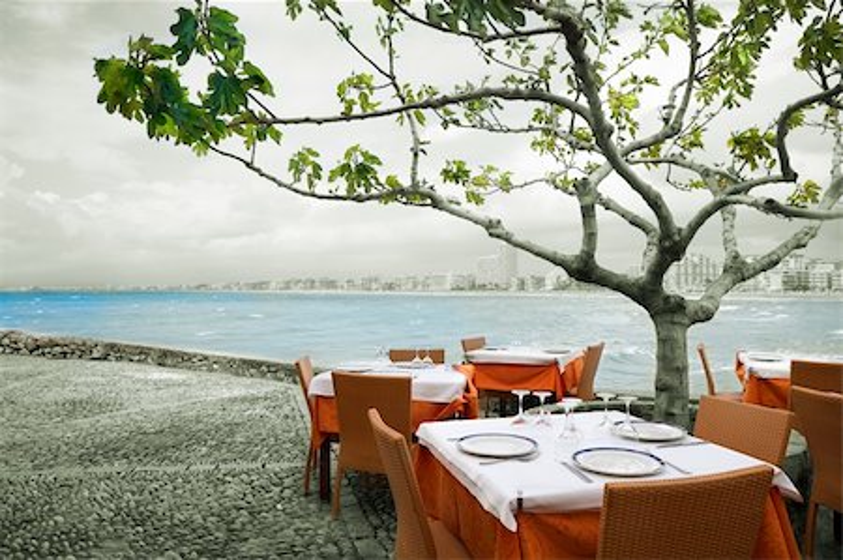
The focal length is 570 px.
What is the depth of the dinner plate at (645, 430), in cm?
253.5
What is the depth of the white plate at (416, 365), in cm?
485.9
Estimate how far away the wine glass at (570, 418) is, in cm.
257.2
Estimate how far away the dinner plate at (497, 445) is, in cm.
232.6
